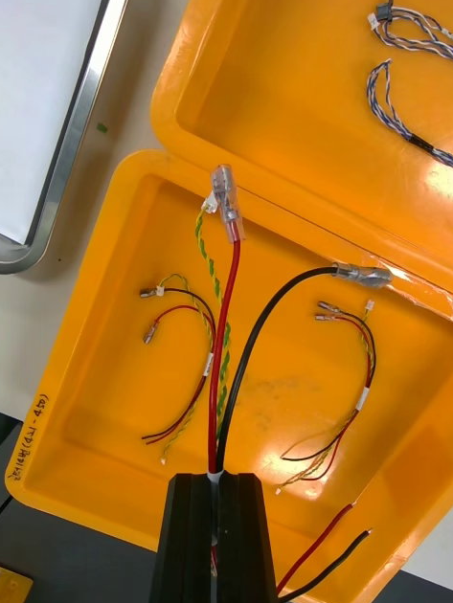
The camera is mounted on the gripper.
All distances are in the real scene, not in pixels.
Query: How long would a straight line from point [15, 503] to point [267, 174] be? No need to be exact.
Result: 160cm
Query: Point [29, 448] or point [15, 503]: which one is farther away from the camera?
Result: point [15, 503]
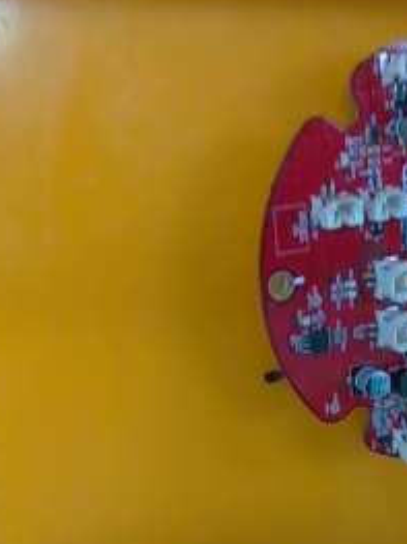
Query: How long would a straight line from point [180, 79] to point [234, 280] be? No need to be exact.
Result: 4cm
